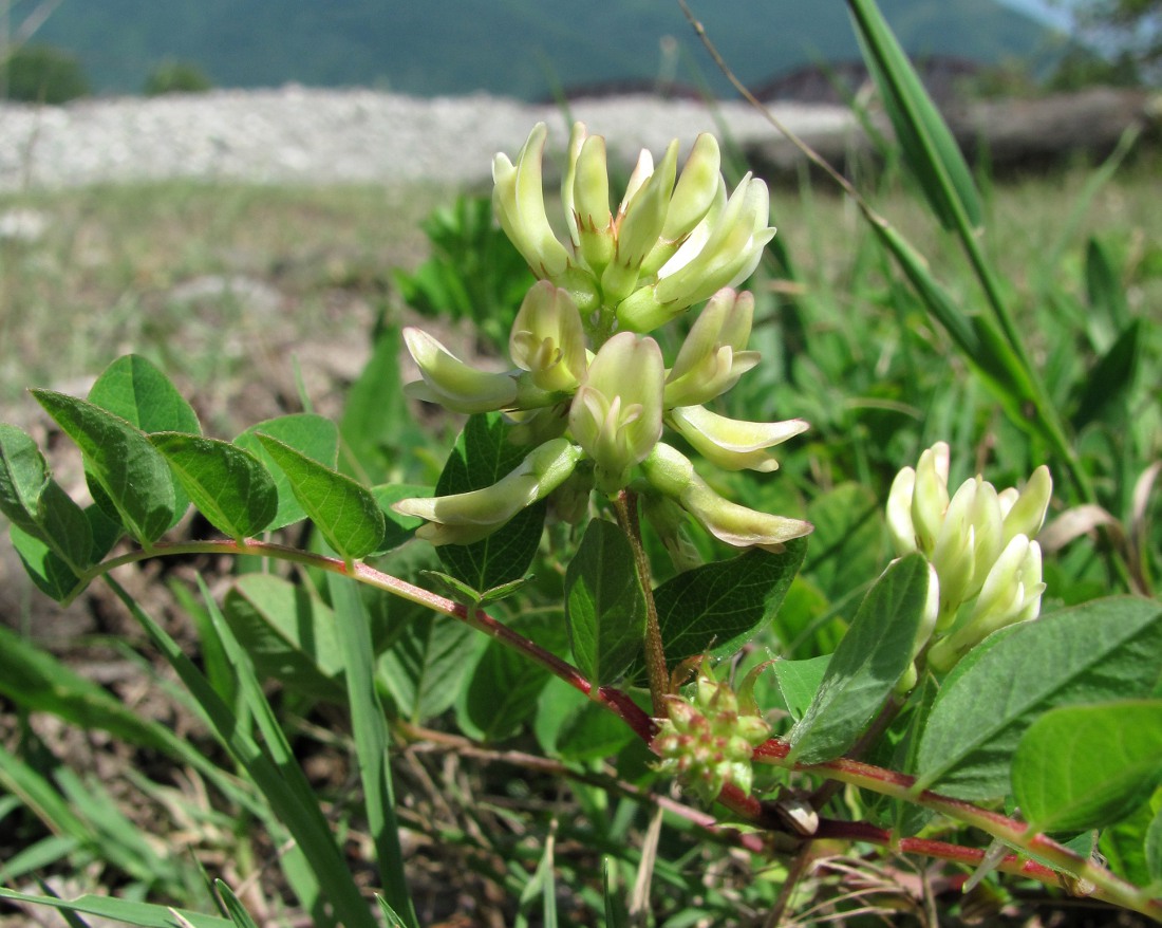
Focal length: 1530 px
(1) Report the depth value at the green leaflet near (864, 663).
Solution: 12.6 cm
(2) Please tell me the depth of the flower cluster near (612, 350) as seen from the camera.
Solution: 12.8 cm
(3) distance from the hairy stem near (643, 580) to the hairy green bud cluster near (711, 737)?
Solution: 1.5 cm
(4) Tell me the distance from the viewpoint to the hairy stem near (643, 580).
Solution: 13.0 cm
(5) Find the real distance, not the image one, between the plant stem near (408, 594) and the surface at (434, 523).
Solution: 0.8 cm
(6) Checking: how far is the hairy green bud cluster near (711, 737) from my camera right now?
Solution: 12.2 cm
(7) camera to the surface at (434, 523) distance pls
Solution: 13.5 cm
(8) distance camera the plant stem near (408, 594)
Solution: 13.8 cm
